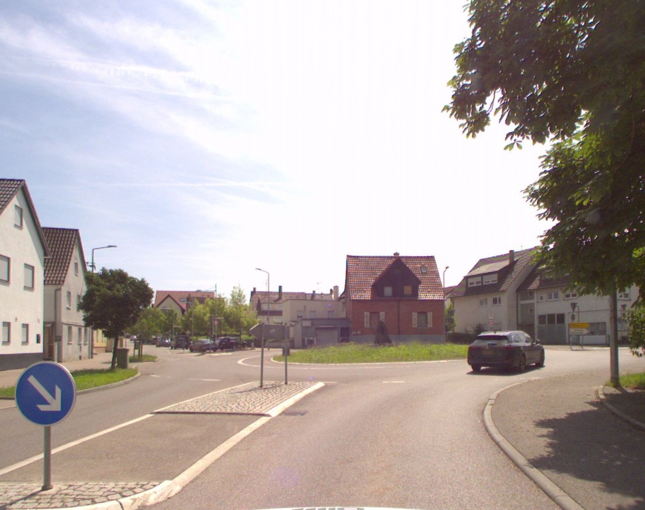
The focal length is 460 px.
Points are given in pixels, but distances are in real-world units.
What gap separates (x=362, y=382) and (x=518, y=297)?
45486mm

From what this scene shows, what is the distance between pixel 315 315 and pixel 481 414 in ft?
168

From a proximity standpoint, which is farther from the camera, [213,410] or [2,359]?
[2,359]

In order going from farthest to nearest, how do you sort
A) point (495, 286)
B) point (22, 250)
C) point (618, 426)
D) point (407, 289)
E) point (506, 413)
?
1. point (495, 286)
2. point (407, 289)
3. point (22, 250)
4. point (506, 413)
5. point (618, 426)

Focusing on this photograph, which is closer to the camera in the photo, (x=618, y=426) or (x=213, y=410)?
(x=618, y=426)

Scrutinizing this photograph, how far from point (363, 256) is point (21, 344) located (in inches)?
1364

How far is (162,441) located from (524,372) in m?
13.2

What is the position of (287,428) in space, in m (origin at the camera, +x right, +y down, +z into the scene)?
(-0.56, 2.73, 6.98)

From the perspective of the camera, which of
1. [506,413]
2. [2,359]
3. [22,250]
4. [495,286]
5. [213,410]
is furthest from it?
[495,286]

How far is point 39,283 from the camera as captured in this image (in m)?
24.6

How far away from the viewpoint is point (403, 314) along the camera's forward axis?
150 feet

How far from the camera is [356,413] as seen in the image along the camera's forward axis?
817 cm

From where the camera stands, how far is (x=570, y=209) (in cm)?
786

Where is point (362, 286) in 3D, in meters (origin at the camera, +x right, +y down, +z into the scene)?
(4.20, 3.33, 47.13)

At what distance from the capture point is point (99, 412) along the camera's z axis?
8.79 meters

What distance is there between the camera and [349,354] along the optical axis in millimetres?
24459

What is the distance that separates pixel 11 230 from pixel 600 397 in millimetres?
24579

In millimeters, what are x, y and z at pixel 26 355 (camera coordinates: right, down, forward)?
(-14890, 5015, 22548)

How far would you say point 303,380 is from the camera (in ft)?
44.2

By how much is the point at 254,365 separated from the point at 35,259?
41.8ft

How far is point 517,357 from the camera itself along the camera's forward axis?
50.2 ft

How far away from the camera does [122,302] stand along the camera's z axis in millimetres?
19760

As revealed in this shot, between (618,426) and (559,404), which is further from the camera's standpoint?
(559,404)
